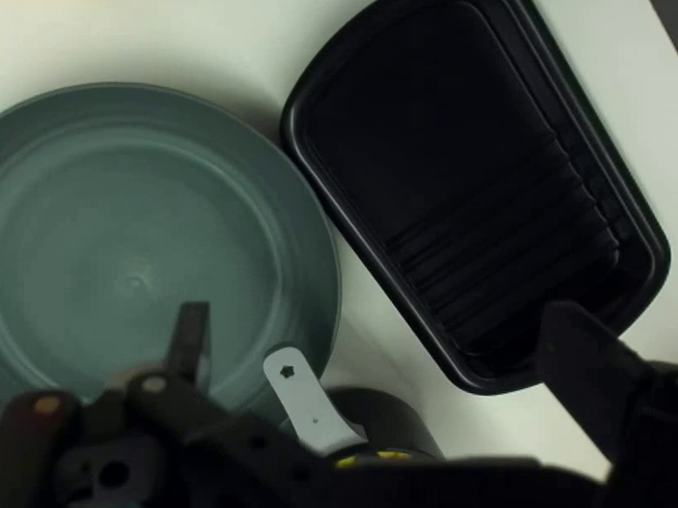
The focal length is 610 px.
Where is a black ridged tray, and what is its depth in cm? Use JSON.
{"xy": [444, 125], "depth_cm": 36.5}
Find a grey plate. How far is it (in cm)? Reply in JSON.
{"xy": [118, 216], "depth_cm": 37.4}
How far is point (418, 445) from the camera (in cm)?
36.5
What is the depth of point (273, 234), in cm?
37.1
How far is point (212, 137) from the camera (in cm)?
34.3
